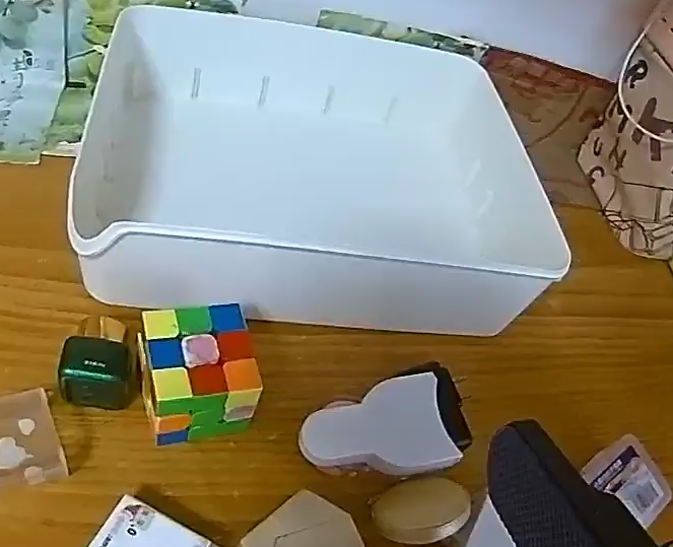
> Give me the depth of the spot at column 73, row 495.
~293 mm
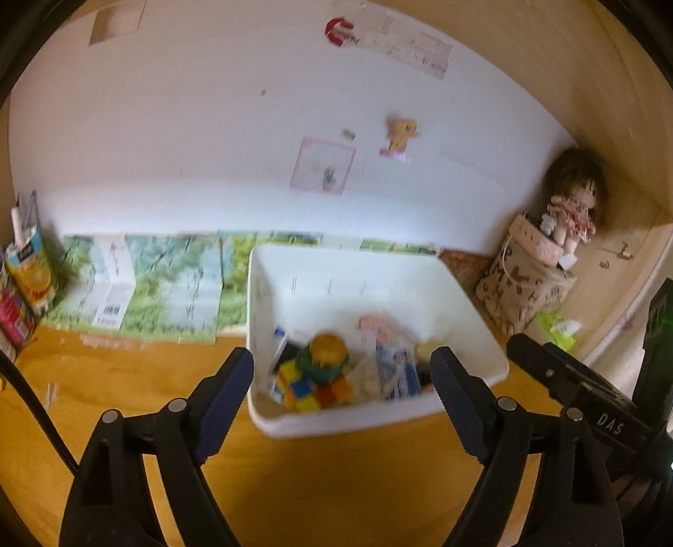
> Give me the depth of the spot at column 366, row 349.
~300 mm
